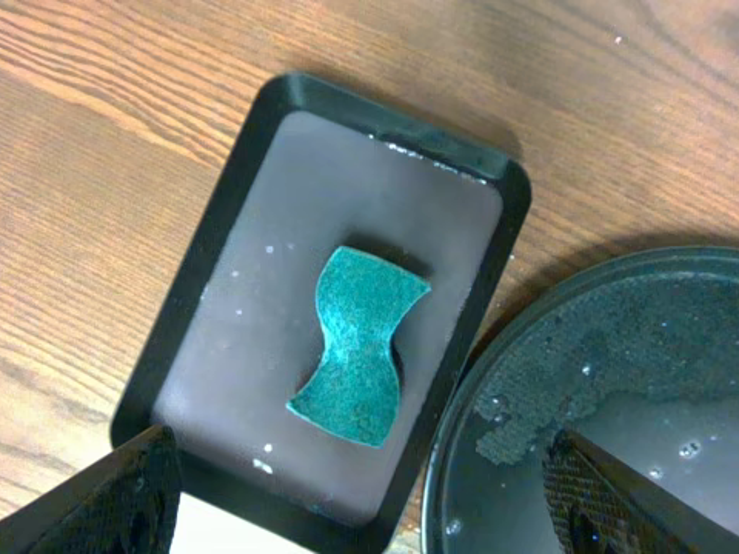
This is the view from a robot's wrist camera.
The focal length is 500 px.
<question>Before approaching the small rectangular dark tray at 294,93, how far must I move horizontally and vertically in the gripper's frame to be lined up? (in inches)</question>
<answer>1.8 left / 1.4 up</answer>
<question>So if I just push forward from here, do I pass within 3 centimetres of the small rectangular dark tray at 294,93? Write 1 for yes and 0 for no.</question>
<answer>0</answer>
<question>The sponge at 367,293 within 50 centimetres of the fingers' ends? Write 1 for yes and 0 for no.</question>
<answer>1</answer>
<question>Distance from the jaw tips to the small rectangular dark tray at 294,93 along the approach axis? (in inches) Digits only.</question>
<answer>11.7</answer>
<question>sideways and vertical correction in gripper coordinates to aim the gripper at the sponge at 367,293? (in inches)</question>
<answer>0.1 right / 3.1 down</answer>
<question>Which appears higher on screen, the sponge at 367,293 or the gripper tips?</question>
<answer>the sponge at 367,293</answer>
